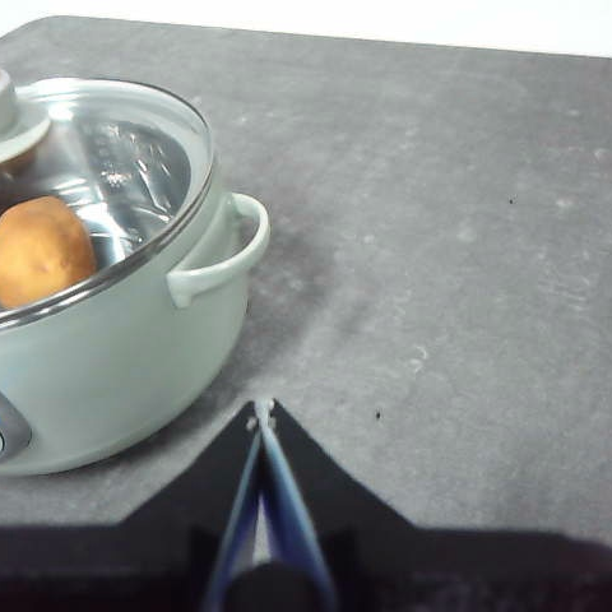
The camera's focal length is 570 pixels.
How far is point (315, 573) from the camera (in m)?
0.077
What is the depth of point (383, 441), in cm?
33.9
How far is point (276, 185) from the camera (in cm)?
53.5
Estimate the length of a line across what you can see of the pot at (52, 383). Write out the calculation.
True size ≈ 25.3 cm
Edge pixels: (29, 472), (71, 79)
Size in the image = sqrt((71 - 29)^2 + (472 - 79)^2) = 395 px
